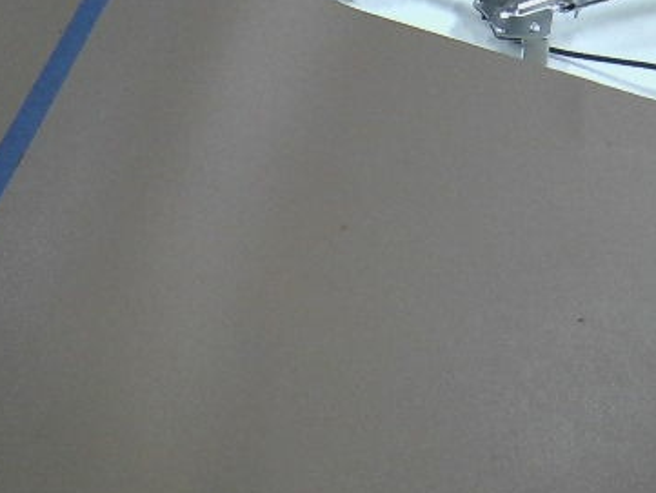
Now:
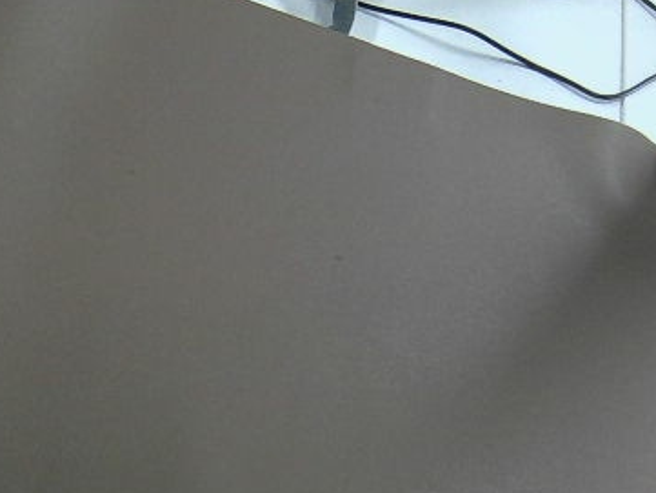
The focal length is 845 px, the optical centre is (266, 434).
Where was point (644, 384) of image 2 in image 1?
out of view
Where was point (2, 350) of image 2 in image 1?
[214, 427]
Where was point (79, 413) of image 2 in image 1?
out of view
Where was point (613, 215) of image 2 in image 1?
out of view
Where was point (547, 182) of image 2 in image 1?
out of view
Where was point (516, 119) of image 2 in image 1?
out of view
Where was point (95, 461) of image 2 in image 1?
out of view
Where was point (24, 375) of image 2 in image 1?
[238, 456]
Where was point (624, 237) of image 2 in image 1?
out of view
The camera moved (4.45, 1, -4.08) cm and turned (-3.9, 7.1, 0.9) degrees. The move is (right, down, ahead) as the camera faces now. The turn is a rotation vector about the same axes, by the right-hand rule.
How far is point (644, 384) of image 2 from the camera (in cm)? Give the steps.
Same point in image 1: out of view, so can't triangulate
Estimated depth ≈ 36.0 cm
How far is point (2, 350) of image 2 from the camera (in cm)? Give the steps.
Same point in image 1: (214, 427)
Lens distortion: small
Without the rotation = (214, 427) rotated by (3.9, -7.1, -0.9) degrees = (107, 370)
Parallax in x = 107 - 2 = 105 px
Pixels from centre = 107 - 266 = -159 px
Depth = (focal length * move right - pixels from centre * move ahead) / parallax = (845 * 4.45 - (-159) * (-4.08)) / 105 = (3760.25 - 648.72) / 105 = 3111.53 / 105 = 29.6 cm
